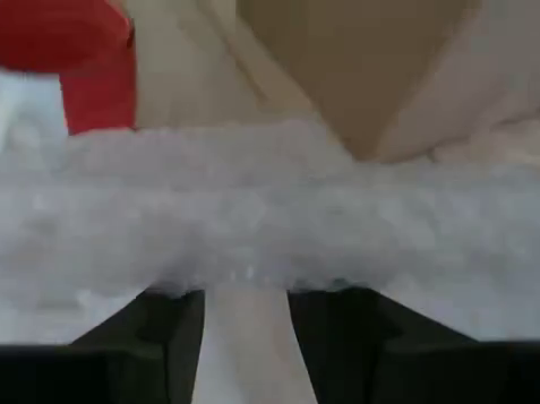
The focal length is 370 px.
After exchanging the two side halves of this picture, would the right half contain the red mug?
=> yes
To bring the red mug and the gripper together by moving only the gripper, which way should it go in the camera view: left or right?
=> left
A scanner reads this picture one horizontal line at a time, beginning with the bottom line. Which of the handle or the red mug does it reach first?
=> the handle
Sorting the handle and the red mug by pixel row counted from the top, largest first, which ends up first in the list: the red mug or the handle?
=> the handle
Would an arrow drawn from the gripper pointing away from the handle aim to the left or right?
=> right
